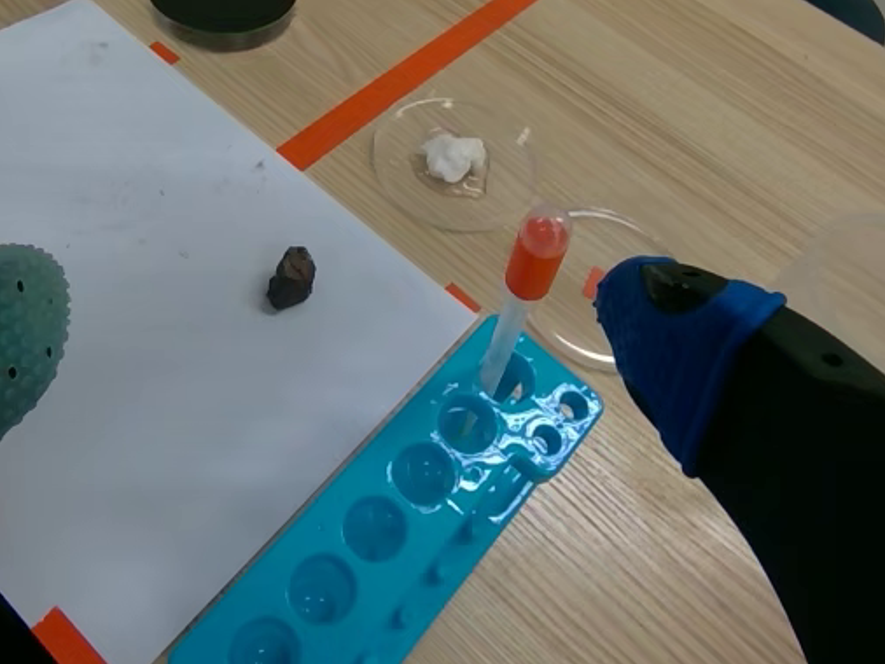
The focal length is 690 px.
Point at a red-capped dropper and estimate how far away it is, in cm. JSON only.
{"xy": [525, 292], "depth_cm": 21.6}
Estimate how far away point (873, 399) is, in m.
0.068
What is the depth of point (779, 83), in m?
0.451
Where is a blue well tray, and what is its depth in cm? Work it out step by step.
Position in the image: (354, 579)
Edge pixels: (325, 484), (448, 601)
Size in the image = sqrt((448 - 325)**2 + (601 - 484)**2) = 170 px
Actual size ~ 6.2 cm
Distance from the camera = focal length * actual size / size in the image = 690 * 6.2 / 170 = 25.2 cm
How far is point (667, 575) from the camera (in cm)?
27.9
